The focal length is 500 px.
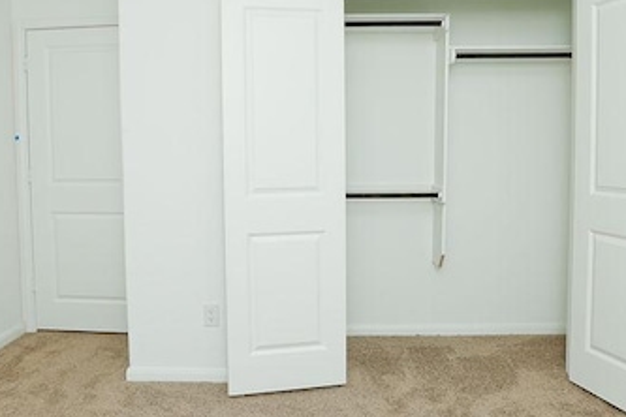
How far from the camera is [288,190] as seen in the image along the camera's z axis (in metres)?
2.45

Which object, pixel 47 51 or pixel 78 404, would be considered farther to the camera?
pixel 47 51

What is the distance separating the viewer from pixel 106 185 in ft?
10.7

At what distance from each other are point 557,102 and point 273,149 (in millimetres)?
1893

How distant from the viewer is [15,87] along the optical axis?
3169 mm

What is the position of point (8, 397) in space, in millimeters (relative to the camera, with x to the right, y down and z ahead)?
(-1495, 914, 2528)

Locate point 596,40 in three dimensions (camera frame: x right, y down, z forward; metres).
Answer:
(1.32, -0.79, 2.32)

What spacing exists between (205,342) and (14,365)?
115 cm

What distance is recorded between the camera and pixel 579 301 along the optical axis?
8.32 ft

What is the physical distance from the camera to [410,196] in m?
3.16

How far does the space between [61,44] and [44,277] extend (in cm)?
153

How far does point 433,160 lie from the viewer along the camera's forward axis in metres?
3.20

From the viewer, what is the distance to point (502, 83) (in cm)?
312

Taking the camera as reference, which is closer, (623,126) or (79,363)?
(623,126)

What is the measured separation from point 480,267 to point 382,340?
785 millimetres

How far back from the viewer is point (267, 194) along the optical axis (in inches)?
96.0

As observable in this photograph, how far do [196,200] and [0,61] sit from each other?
1.66 meters

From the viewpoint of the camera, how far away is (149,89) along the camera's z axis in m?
2.52

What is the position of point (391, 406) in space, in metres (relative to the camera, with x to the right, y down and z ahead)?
(0.36, 0.91, 2.43)

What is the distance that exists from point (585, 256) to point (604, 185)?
370mm

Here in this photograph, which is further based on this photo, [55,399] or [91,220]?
[91,220]
